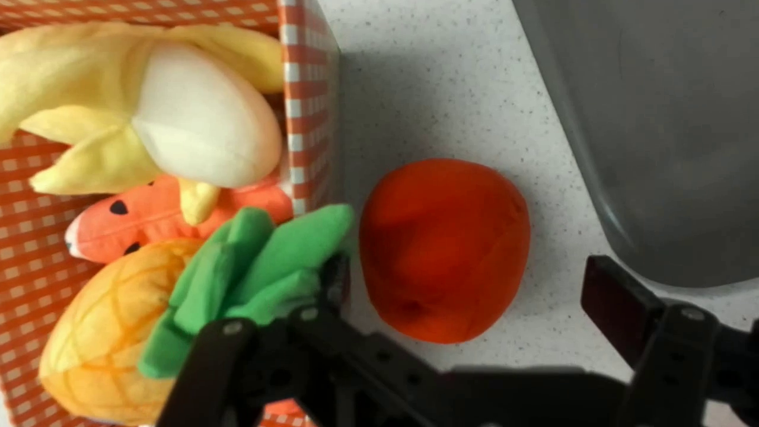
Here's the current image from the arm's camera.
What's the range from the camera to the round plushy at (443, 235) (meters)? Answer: Roughly 0.162 m
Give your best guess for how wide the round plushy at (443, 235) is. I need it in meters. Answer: Roughly 0.070 m
